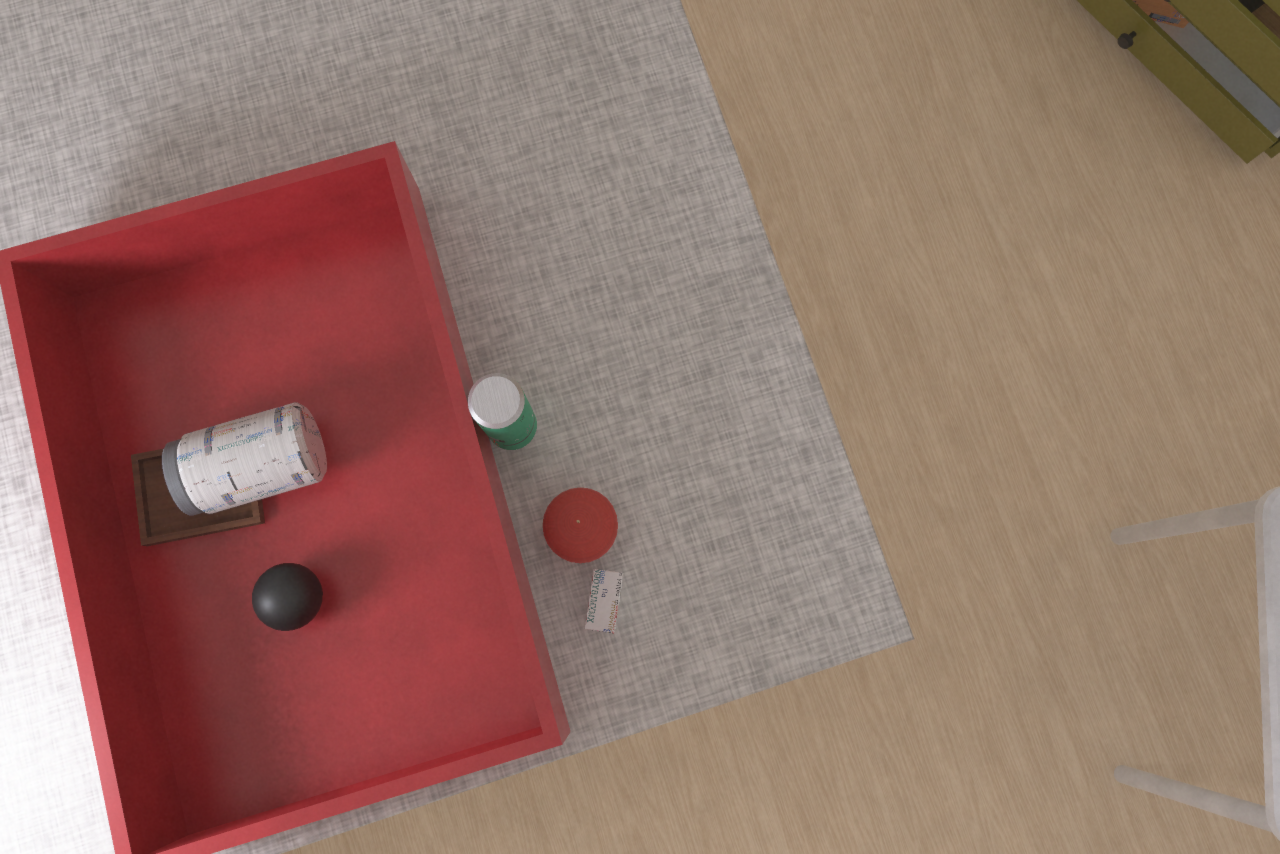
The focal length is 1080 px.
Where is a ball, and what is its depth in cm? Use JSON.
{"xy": [287, 596], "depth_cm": 103.5}
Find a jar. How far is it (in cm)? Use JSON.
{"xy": [244, 460], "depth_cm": 103.8}
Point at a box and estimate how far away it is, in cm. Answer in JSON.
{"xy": [604, 601], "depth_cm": 107.8}
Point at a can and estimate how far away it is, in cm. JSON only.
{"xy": [502, 411], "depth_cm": 100.1}
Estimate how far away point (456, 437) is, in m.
1.129
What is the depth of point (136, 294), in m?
1.157
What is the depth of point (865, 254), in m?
1.881
